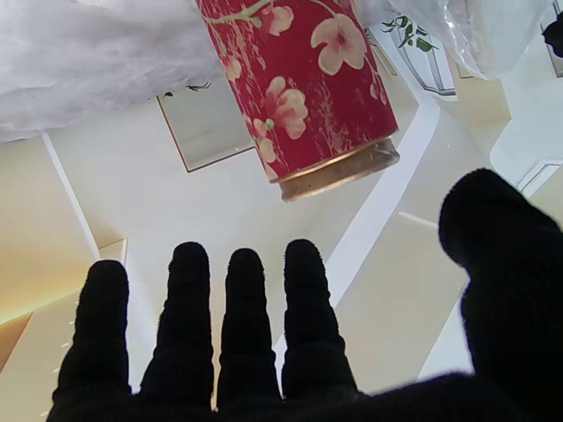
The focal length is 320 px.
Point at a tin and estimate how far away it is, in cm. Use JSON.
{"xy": [304, 88], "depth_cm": 19.8}
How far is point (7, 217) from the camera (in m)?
0.44
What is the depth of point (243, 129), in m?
0.51
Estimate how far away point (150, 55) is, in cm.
34.5
